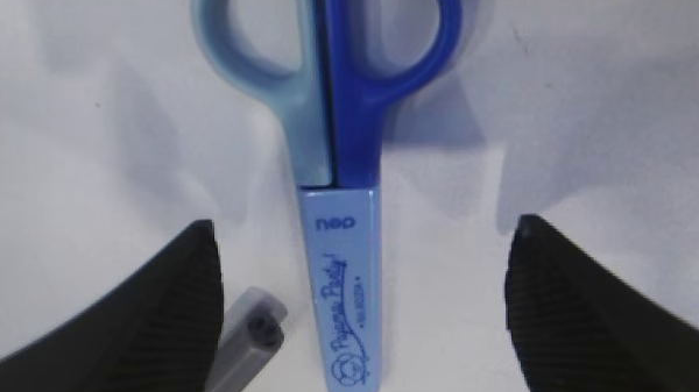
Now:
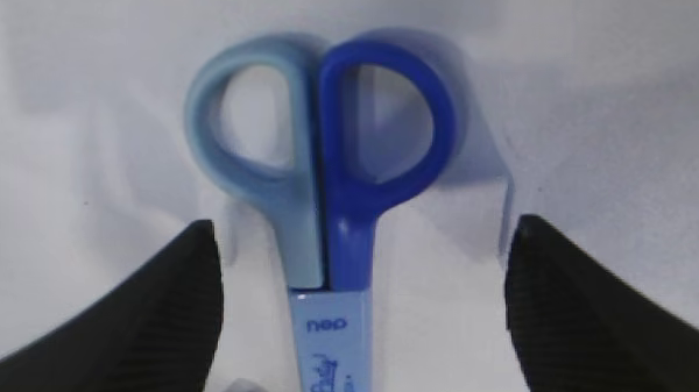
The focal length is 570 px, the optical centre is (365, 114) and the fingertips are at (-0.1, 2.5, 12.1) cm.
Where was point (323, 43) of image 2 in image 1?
out of view
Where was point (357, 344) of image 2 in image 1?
[365, 244]
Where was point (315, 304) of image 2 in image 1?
[324, 201]
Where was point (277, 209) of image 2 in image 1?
[285, 106]
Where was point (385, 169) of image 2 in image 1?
[391, 63]
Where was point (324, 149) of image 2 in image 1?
[330, 40]
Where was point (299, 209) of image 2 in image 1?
[307, 105]
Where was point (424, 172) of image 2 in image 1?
[430, 64]
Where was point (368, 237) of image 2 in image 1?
[376, 132]
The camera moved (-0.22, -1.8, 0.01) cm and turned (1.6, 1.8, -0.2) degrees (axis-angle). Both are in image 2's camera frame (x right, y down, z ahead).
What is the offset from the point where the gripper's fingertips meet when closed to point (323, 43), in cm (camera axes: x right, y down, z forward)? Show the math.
In image 1: out of view, so can't triangulate
Depth ~ 10.8 cm
Right of the camera = (x - centre x) * depth / focal length = (323 - 365) * 10.8 / 570 = -0.8 cm
Down from the camera = (y - centre y) * depth / focal length = (43 - 114) * 10.8 / 570 = -1.3 cm
Offset = (right, down, depth) - fingertips = (-0.8, -1.3, 10.8) - (-0.1, 2.5, 12.1) = (-0.7, -3.8, -1.3) cm
Between the fingers? no
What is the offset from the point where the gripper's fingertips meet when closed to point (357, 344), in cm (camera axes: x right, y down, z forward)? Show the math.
In image 1: (365, 244)
Lens distortion: small
With the camera's turn undone = (365, 244) rotated by (-1.6, -1.8, 0.2) degrees = (347, 261)
Parallax in y = 261 - 344 = -83 px
Pixels from centre = 261 - 114 = 147 px
Depth = (focal length * move down - pixels from centre * move ahead) / parallax = (570 * (-1.8) - 147 * 0.01) / (-83) = (-1026 - 1.47) / (-83) = -1027.47 / (-83) = 12.4 cm
Right of the camera = (x - centre x) * depth / focal length = (357 - 365) * 12.4 / 570 = -0.2 cm
Down from the camera = (y - centre y) * depth / focal length = (344 - 114) * 12.4 / 570 = 5.0 cm
Offset = (right, down, depth) - fingertips = (-0.2, 5.0, 12.4) - (-0.1, 2.5, 12.1) = (-0.1, 2.5, 0.3) cm
Between the fingers? no
